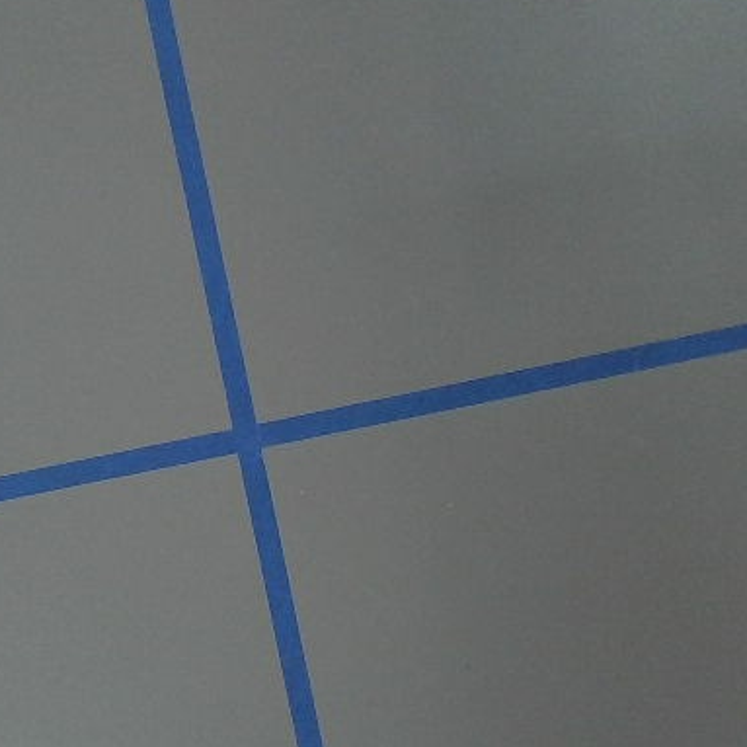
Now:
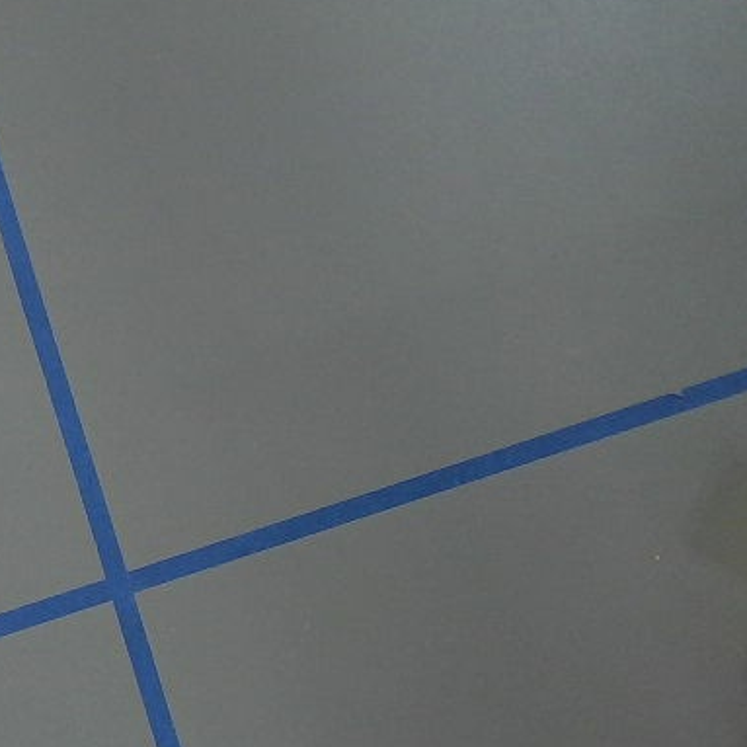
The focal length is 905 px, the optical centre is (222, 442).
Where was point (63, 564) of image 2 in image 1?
[188, 406]
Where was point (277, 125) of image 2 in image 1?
out of view
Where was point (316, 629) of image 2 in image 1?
[463, 509]
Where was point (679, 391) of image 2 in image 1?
out of view
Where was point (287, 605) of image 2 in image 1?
[433, 479]
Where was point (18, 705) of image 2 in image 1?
[123, 553]
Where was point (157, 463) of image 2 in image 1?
[305, 304]
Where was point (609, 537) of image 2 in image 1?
out of view
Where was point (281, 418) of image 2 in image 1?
[453, 270]
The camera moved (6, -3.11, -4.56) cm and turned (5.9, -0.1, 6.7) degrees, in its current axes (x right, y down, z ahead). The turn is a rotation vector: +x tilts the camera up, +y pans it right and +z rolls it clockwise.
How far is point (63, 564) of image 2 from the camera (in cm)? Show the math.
In image 1: (188, 406)
Lens distortion: small
Corrected for the turn = (188, 406) rotated by (-5.9, 0.1, -6.7) degrees = (191, 503)
Parallax in x = 191 - 63 = 128 px
Pixels from centre = 191 - 222 = -31 px
Depth = (focal length × move right - pixels from centre × move ahead) / parallax = (905 × 6 - (-31) × (-4.56)) / 128 = (5430 - 141.36) / 128 = 5288.64 / 128 = 41.3 cm
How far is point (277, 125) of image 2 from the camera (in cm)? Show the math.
In image 1: out of view, so can't triangulate
Depth ≈ 43.4 cm
